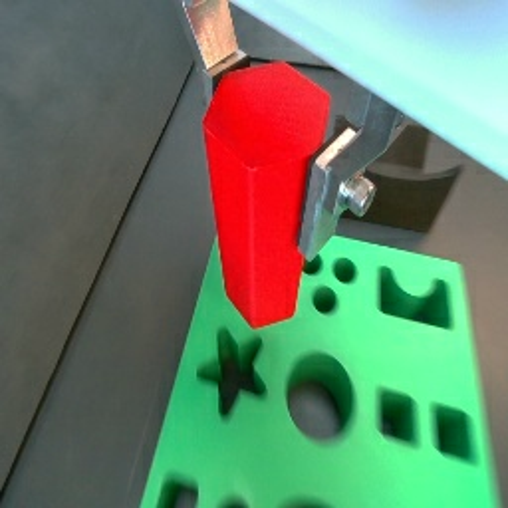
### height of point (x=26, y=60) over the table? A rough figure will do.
around 123 millimetres

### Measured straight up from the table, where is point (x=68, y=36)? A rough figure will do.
around 114 millimetres

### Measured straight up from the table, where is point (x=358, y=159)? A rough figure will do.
around 213 millimetres

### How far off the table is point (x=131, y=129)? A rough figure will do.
around 30 millimetres

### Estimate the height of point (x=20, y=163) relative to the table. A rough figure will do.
around 87 millimetres

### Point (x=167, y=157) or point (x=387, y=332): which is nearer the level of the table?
point (x=167, y=157)

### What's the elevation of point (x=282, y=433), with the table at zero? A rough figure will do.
around 49 millimetres

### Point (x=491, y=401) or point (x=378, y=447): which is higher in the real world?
point (x=378, y=447)

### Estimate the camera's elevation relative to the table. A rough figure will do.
around 286 millimetres

